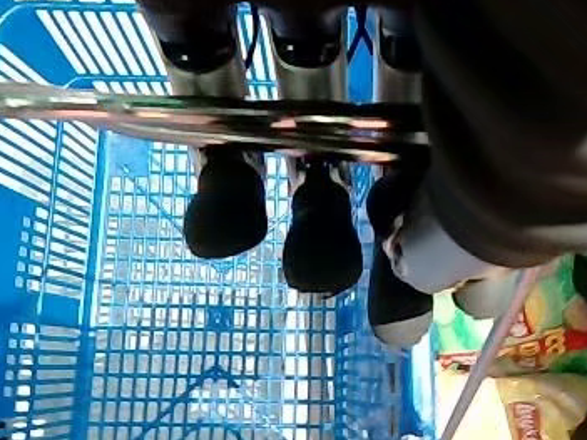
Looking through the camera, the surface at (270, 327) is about 16.2 in away.
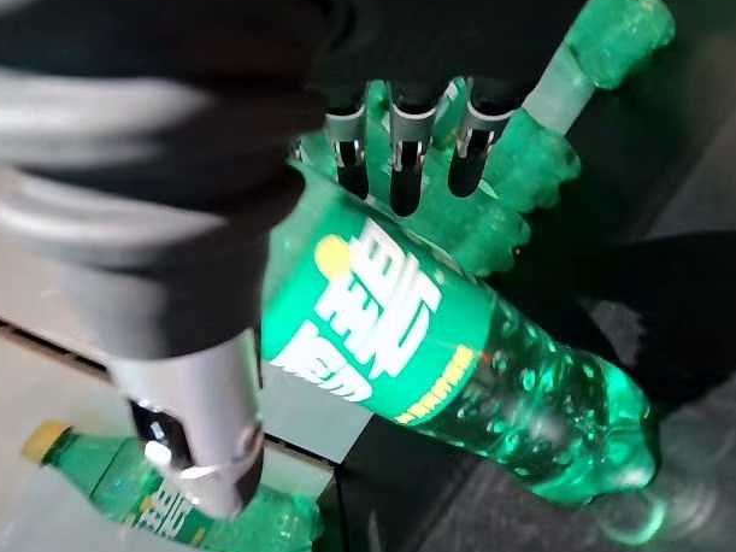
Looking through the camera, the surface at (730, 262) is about 5.8 in away.
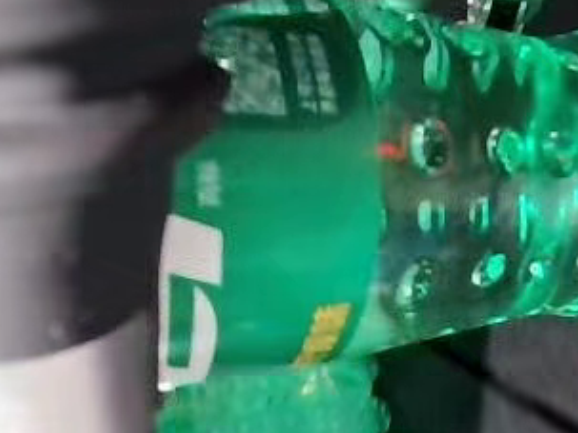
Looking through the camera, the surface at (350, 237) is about 3.1 in away.
